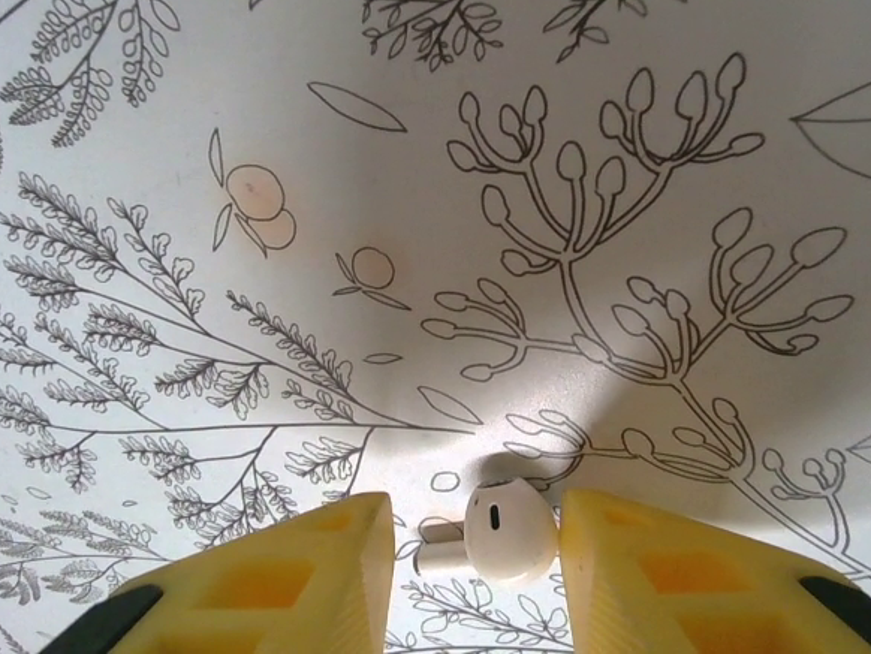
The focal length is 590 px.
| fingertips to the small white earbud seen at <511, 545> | 0.7 cm |
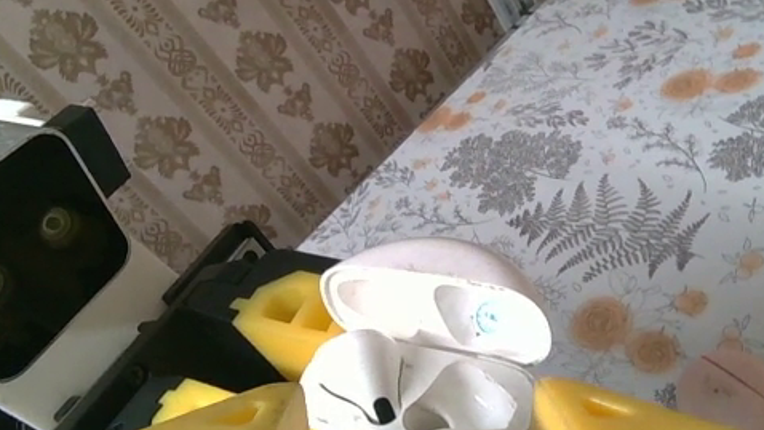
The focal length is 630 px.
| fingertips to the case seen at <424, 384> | 1.8 cm |
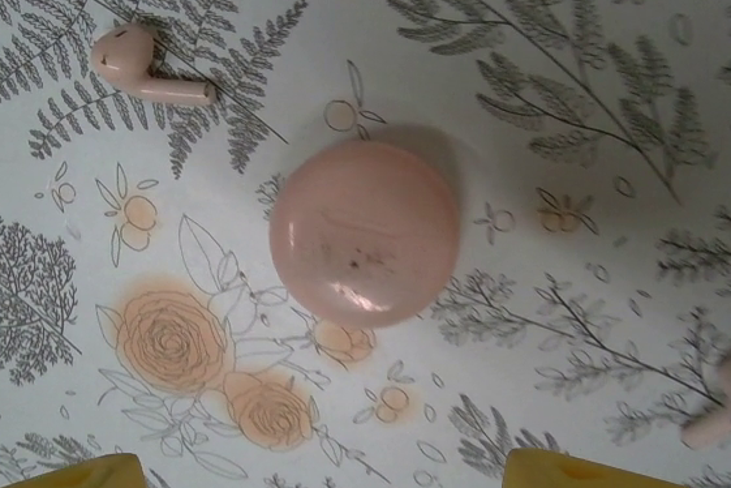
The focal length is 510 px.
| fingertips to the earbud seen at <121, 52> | 11.2 cm |
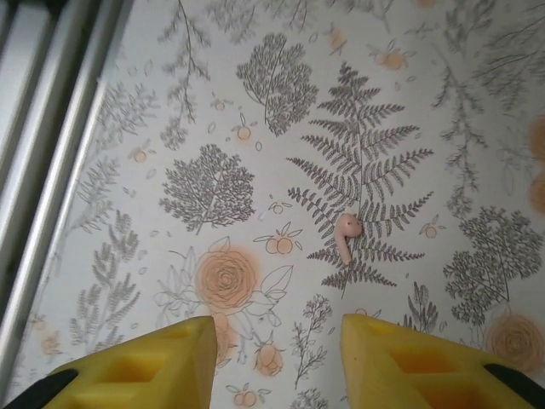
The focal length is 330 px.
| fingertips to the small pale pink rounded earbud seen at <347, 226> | 13.0 cm |
